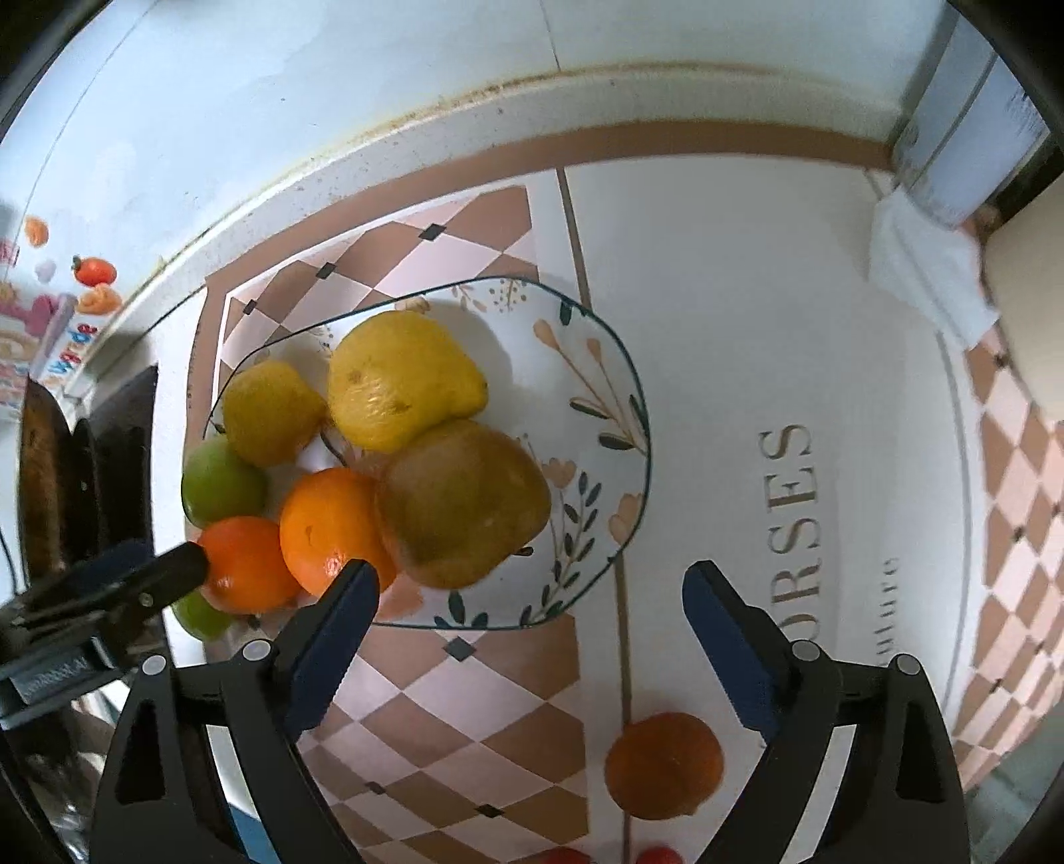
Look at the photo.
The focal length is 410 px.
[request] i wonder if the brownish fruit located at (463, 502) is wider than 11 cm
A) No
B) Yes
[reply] A
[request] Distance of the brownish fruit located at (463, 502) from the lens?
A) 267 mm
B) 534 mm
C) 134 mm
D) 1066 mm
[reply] C
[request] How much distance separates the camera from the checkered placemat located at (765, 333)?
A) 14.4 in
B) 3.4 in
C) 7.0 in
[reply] C
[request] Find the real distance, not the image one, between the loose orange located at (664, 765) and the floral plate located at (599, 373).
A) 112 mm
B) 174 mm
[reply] B
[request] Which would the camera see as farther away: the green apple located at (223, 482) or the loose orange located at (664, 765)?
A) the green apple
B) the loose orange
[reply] A
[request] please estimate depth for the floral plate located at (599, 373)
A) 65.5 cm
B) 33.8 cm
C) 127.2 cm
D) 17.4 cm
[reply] D
